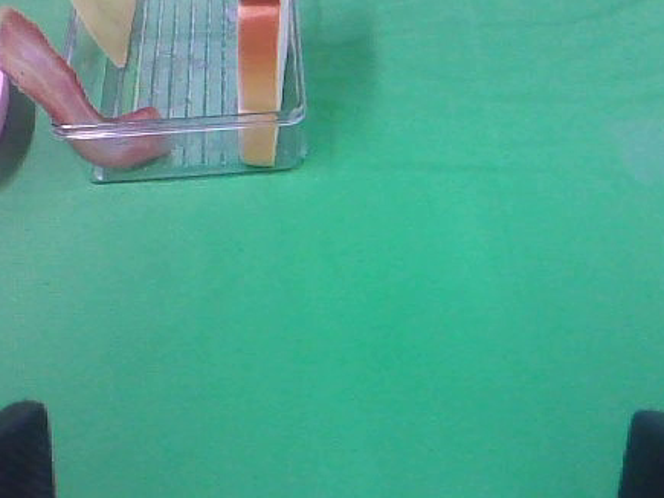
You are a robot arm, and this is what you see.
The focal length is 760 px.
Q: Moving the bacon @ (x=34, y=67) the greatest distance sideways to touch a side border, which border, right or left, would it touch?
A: Right.
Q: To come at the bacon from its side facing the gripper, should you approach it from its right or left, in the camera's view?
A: Right.
